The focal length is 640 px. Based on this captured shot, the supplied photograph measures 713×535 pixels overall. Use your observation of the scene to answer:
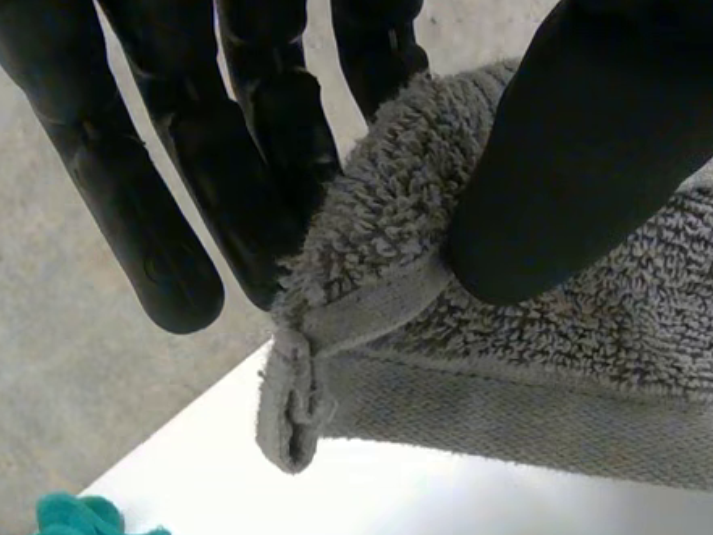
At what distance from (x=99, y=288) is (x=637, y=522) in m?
0.514

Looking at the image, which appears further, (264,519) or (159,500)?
(159,500)

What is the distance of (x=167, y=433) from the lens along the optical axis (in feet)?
1.972

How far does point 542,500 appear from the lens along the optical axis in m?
0.256

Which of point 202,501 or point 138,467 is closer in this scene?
point 202,501

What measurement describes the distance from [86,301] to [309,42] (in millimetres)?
325

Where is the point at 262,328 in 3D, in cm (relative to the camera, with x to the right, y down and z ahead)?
(-9.6, 6.3, 64.8)

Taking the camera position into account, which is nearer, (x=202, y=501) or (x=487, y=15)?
(x=202, y=501)

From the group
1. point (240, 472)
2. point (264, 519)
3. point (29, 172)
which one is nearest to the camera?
point (264, 519)

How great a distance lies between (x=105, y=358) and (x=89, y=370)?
20mm

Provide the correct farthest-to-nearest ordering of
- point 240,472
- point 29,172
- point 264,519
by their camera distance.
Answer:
point 29,172 > point 240,472 > point 264,519

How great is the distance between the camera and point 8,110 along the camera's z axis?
0.554 metres

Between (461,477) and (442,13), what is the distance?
50.9 cm

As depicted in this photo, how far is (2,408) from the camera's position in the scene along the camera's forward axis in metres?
0.586

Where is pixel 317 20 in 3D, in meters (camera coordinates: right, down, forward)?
(-0.037, -0.235, 0.621)

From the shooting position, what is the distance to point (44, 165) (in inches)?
22.36

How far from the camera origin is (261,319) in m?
0.647

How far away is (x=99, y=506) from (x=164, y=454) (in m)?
0.082

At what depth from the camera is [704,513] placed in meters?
0.213

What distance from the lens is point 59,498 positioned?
0.447m

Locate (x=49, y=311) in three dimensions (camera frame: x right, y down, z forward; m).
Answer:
(-0.287, 0.041, 0.586)

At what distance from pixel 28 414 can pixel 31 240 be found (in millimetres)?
168

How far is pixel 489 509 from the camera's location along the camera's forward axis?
0.266 meters
